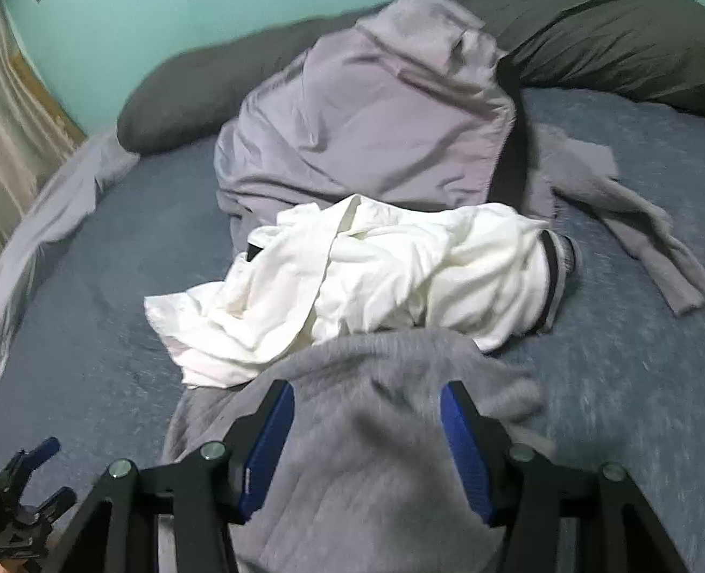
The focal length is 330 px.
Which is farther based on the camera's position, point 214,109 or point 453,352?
point 214,109

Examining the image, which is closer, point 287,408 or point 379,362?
point 287,408

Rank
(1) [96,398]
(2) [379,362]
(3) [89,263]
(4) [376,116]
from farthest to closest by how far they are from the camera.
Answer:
(3) [89,263], (1) [96,398], (4) [376,116], (2) [379,362]

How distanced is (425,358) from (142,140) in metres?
1.05

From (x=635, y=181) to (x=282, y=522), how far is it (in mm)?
521

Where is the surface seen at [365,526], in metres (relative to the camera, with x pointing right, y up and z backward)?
(0.007, -0.153, -0.171)

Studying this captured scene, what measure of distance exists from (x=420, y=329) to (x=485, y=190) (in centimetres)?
17.4

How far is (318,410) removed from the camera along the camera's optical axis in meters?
0.21

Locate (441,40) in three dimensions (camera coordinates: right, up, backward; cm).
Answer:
(8.5, 24.9, -25.6)

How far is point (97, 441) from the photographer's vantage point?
0.31 meters

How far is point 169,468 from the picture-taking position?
0.07 metres

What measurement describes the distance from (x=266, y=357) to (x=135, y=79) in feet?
4.71

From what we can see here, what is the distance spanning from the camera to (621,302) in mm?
231

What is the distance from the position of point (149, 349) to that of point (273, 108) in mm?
355

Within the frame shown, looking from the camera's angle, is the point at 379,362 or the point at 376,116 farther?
the point at 376,116

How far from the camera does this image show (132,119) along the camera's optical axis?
30.10 inches

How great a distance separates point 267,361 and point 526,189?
0.29 meters

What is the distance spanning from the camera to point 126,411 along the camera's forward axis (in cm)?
32.6

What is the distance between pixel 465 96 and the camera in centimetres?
26.9

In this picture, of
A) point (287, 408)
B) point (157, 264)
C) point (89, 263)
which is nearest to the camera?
point (287, 408)

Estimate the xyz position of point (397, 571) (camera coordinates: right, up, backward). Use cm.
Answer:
(2.6, -17.7, -14.8)

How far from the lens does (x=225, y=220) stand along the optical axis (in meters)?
0.49

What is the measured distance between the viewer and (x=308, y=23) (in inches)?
25.80
